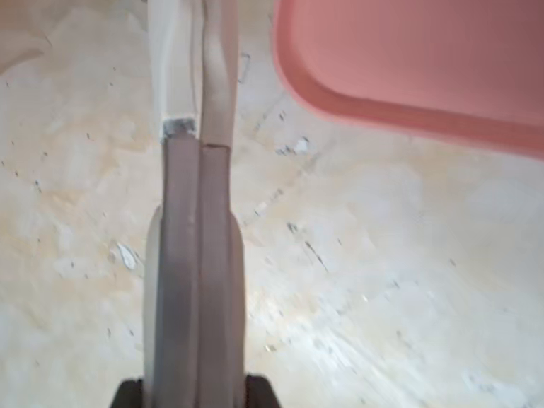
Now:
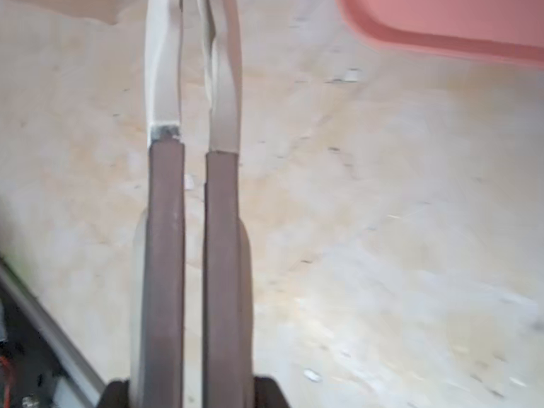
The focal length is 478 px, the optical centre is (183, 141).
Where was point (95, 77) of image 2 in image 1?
[6, 138]
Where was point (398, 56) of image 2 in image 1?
[351, 125]
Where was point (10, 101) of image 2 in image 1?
out of view
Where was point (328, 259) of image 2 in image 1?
[295, 345]
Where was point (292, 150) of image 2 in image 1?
[244, 227]
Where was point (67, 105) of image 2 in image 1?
out of view
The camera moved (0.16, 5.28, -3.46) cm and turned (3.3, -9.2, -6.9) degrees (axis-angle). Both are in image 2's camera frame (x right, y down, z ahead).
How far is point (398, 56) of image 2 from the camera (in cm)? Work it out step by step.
Match in image 1: (351, 125)
Lens distortion: small
Corrected for the turn = (351, 125) rotated by (-3.3, 9.2, 6.9) degrees = (442, 179)
Parallax in y = 179 - 56 = 123 px
Pixels from centre = 179 - 141 = 38 px
Depth = (focal length * move down - pixels from centre * move ahead) / parallax = (478 * 5.28 - 38 * (-3.46)) / 123 = (2523.84 - (-131.48)) / 123 = 2655.32 / 123 = 21.6 cm
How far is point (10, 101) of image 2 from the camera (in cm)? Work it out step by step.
Match in image 1: out of view, so can't triangulate
Depth ≈ 45.7 cm
